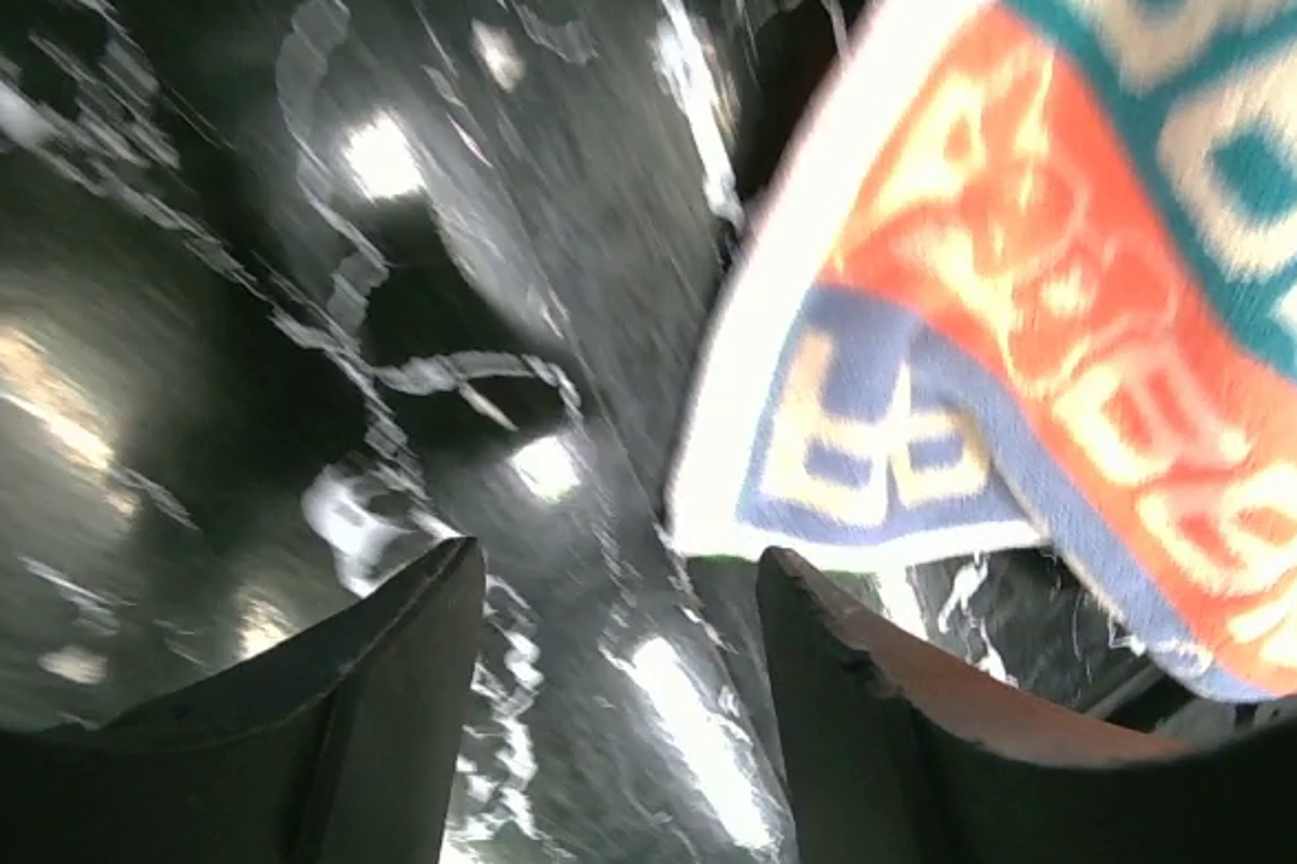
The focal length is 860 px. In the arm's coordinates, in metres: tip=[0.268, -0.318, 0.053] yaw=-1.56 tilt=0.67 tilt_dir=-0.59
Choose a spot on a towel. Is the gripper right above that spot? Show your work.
Towel: at (1028, 312)
Going straight down, the gripper lands at: (542, 490)
Gap right in the picture ~ 0.112 m
Gap up in the picture ~ 0.035 m
Picture right, in the arm's axes = (cos(yaw), sin(yaw)) = (cos(-1.56), sin(-1.56)) = (0.011, -1.000)
Picture up, in the arm's axes = (-sin(yaw), cos(yaw)) = (1.000, 0.011)
Move = gap right * picture right + gap up * picture up = 0.112 * (0.011, -1.000) + 0.035 * (1.000, 0.011) = (0.036, -0.112) m
Target = tip + move = (0.268, -0.318) + (0.036, -0.112) = (0.304, -0.430) m
Length of the move = sqrt(0.036**2 + (-0.112)**2) = 0.118 m
Lined up (within 0.02 m)? 0.118 >= 0.02, so no
